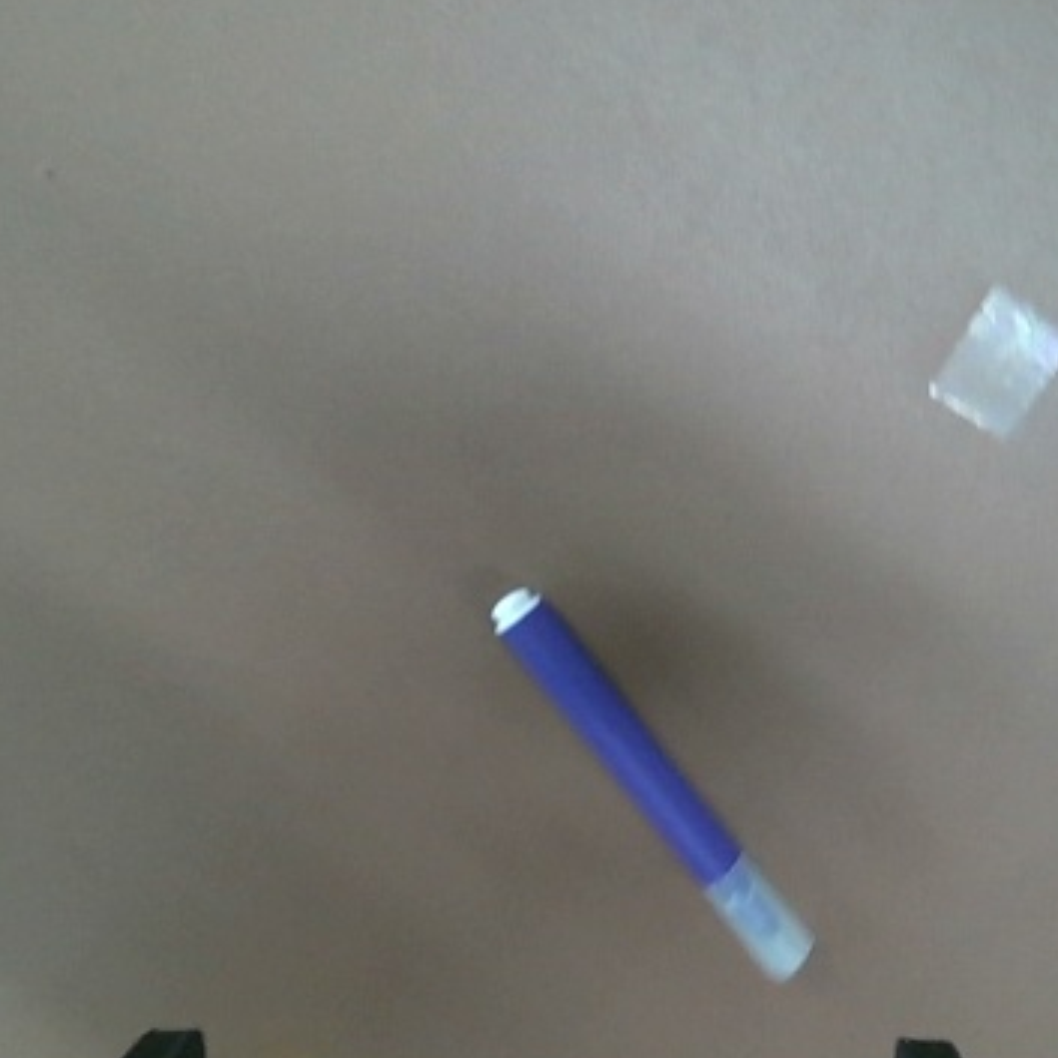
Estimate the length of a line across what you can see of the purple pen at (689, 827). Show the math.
Real size ≈ 13.8 cm
Edge pixels: (505, 594), (799, 966)
Size in pixels = sqrt((799 - 505)^2 + (966 - 594)^2) = 474 px
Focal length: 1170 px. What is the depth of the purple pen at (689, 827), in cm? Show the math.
Distance from the camera = focal length * real size / size in pixels = 1170 * 13.8 / 474 = 34.1 cm
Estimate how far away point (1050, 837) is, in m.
0.320
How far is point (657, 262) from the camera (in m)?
0.291
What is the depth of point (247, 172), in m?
0.297
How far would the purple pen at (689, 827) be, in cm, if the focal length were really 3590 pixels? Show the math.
Distance from the camera = focal length * real size / size in pixels = 3590 * 13.8 / 474 = 104.5 cm
